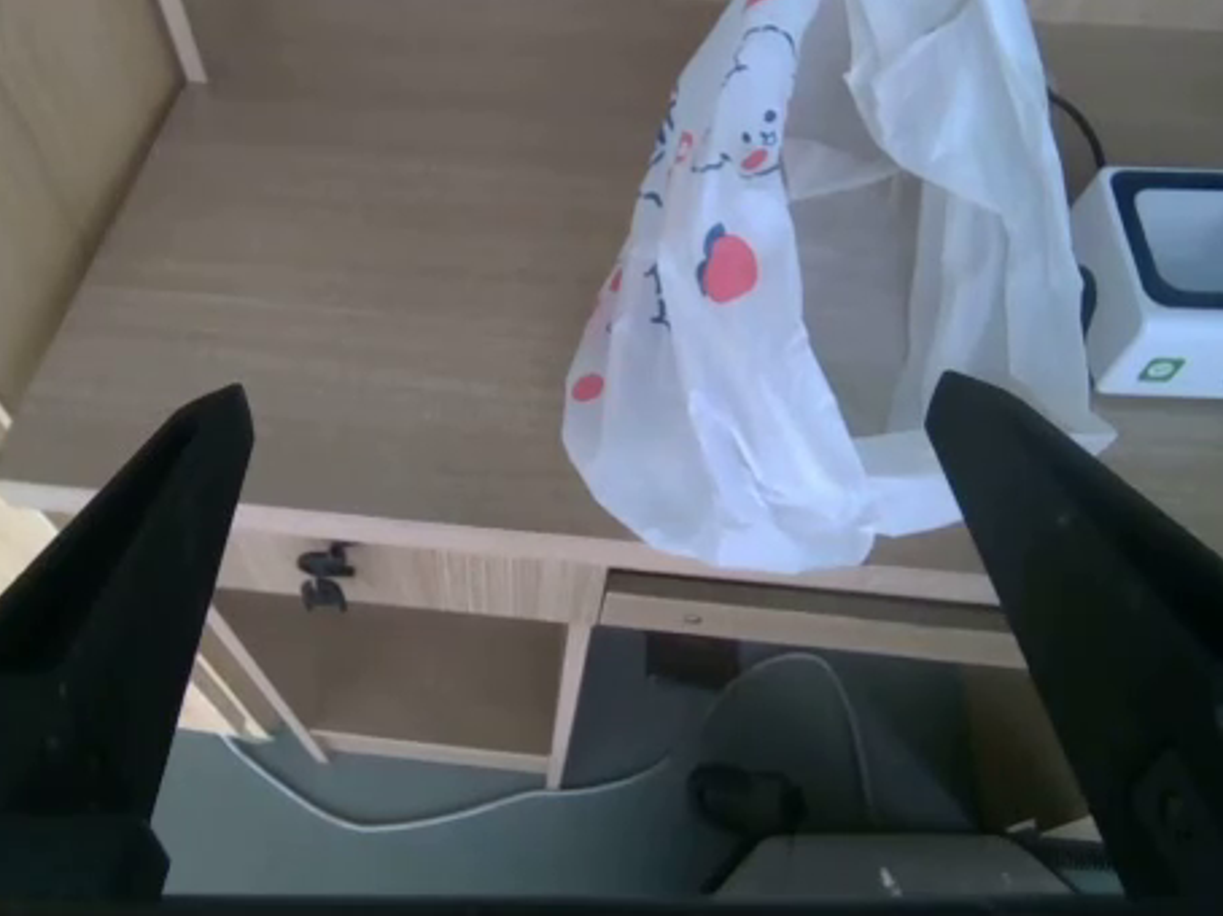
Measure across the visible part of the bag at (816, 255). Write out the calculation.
Actual size ≈ 23.9 cm
Opposite edges: (600, 296), (1065, 208)
Apparent size = √((1065 - 600)² + (296 - 208)²) = 473 px
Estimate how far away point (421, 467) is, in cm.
46.0
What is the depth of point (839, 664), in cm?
114.3
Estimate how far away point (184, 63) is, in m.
0.626
